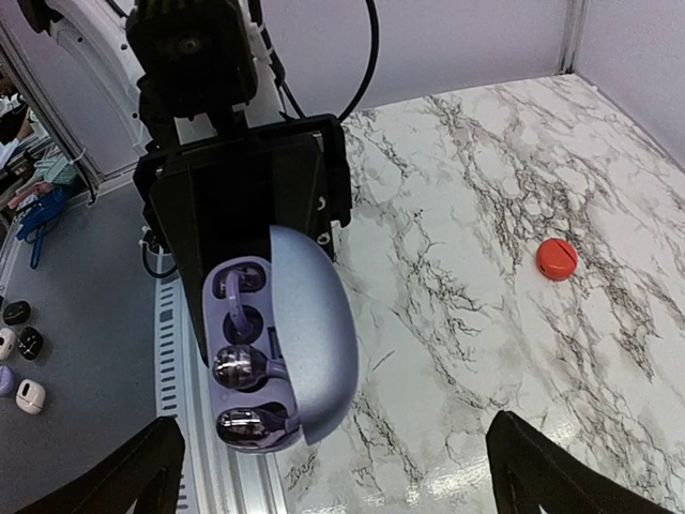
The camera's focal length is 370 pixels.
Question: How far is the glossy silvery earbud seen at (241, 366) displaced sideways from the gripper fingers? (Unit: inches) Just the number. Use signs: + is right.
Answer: -1.0

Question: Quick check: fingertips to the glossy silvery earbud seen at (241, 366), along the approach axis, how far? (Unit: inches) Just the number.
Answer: 0.5

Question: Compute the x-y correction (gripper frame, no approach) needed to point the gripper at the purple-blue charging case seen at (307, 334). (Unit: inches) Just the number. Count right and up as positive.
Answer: (-0.3, 1.3)

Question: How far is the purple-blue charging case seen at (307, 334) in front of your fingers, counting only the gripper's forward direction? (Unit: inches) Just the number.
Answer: 0.3

